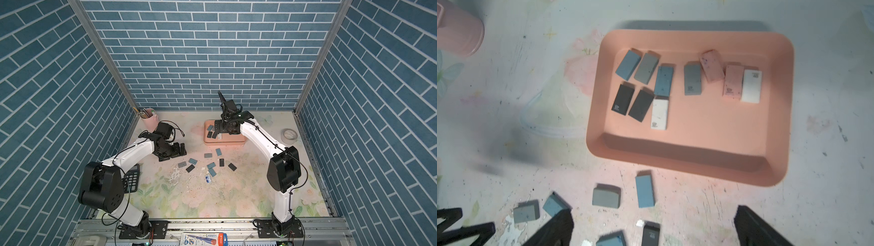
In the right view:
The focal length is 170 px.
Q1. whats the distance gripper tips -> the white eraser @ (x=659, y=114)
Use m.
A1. 0.186

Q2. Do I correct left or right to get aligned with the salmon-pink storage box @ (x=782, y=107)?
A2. right

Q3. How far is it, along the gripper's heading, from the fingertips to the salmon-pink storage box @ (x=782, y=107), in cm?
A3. 14.9

